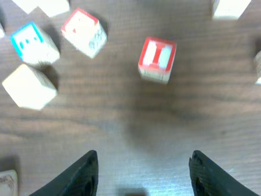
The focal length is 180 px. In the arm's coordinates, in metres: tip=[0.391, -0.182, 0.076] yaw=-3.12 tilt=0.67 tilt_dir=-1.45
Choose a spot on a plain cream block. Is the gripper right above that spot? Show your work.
Plain cream block: at (29, 86)
Spot straight below the gripper: (148, 149)
Offset right in the image: about -0.116 m
Offset up in the image: about 0.059 m
Image right, in the arm's axes = (cos(yaw), sin(yaw)) = (cos(-3.12), sin(-3.12)) = (-1.000, -0.022)
Image up, in the arm's axes = (-sin(yaw), cos(yaw)) = (0.022, -1.000)
Move = offset right * image right + offset up * image up = -0.116 * (-1.000, -0.022) + 0.059 * (0.022, -1.000) = (0.117, -0.056) m
New position = tip + move = (0.391, -0.182) + (0.117, -0.056) = (0.508, -0.238) m
Length of the move = sqrt(0.117^2 + (-0.056)^2) = 0.130 m
Lined up (within 0.02 m)? 0.130 >= 0.02, so no
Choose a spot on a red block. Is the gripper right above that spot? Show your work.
Red block: at (83, 31)
Spot straight below the gripper: (148, 149)
Offset right in the image: about -0.065 m
Offset up in the image: about 0.114 m
Image right, in the arm's axes = (cos(yaw), sin(yaw)) = (cos(-3.12), sin(-3.12)) = (-1.000, -0.022)
Image up, in the arm's axes = (-sin(yaw), cos(yaw)) = (0.022, -1.000)
Move = offset right * image right + offset up * image up = -0.065 * (-1.000, -0.022) + 0.114 * (0.022, -1.000) = (0.068, -0.113) m
New position = tip + move = (0.391, -0.182) + (0.068, -0.113) = (0.459, -0.295) m
Length of the move = sqrt(0.068^2 + (-0.113)^2) = 0.132 m
Lined up (within 0.02 m)? 0.132 >= 0.02, so no
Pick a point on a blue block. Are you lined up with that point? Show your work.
Blue block: at (33, 41)
Spot straight below the gripper: (148, 149)
Offset right in the image: about -0.118 m
Offset up in the image: about 0.107 m
Image right, in the arm's axes = (cos(yaw), sin(yaw)) = (cos(-3.12), sin(-3.12)) = (-1.000, -0.022)
Image up, in the arm's axes = (-sin(yaw), cos(yaw)) = (0.022, -1.000)
Move = offset right * image right + offset up * image up = -0.118 * (-1.000, -0.022) + 0.107 * (0.022, -1.000) = (0.120, -0.104) m
New position = tip + move = (0.391, -0.182) + (0.120, -0.104) = (0.511, -0.286) m
Length of the move = sqrt(0.120^2 + (-0.104)^2) = 0.159 m
Lined up (within 0.02 m)? 0.159 >= 0.02, so no
